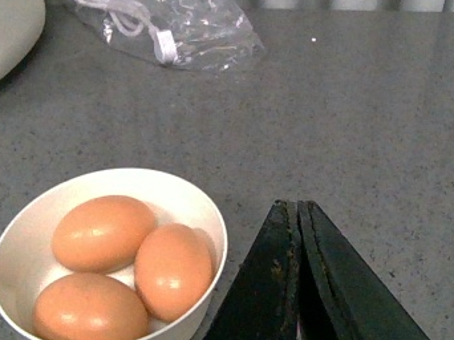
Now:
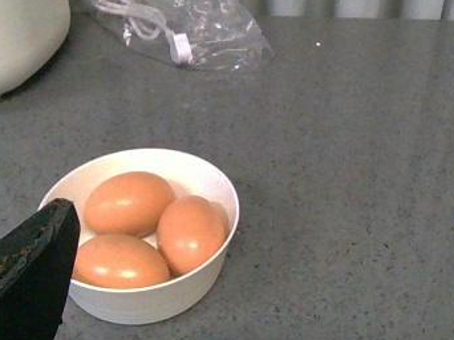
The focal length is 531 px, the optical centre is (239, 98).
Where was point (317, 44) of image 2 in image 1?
[313, 39]
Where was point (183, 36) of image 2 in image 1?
[168, 33]
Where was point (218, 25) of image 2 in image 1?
[205, 22]
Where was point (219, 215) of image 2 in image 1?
[205, 247]
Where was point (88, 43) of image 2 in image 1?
[66, 40]
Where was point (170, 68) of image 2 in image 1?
[154, 68]
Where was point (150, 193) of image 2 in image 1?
[127, 221]
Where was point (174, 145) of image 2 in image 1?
[157, 158]
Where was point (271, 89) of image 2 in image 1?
[263, 91]
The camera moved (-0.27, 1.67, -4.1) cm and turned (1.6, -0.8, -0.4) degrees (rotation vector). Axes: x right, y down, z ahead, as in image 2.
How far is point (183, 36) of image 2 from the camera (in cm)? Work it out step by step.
Match in image 1: (168, 33)
Lens distortion: small
Without the rotation = (168, 33) rotated by (-1.6, 0.8, 0.4) degrees = (176, 48)
Disparity in y = 48 - 36 = 12 px
Pixels from centre = 48 - 98 = -50 px
Depth = (focal length · move down - pixels from centre · move ahead) / disparity = (531 · 1.67 - (-50) · (-4.1)) / 12 = (886.77 - 205) / 12 = 681.77 / 12 = 56.8 cm
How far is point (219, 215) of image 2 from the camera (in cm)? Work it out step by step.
Match in image 1: (205, 247)
Lens distortion: small
Without the rotation = (205, 247) rotated by (-1.6, 0.8, 0.4) degrees = (211, 263)
Disparity in y = 263 - 215 = 48 px
Pixels from centre = 263 - 98 = 165 px
Depth = (focal length · move down - pixels from centre · move ahead) / disparity = (531 · 1.67 - 165 · (-4.1)) / 48 = (886.77 - (-676.5)) / 48 = 1563.27 / 48 = 32.6 cm
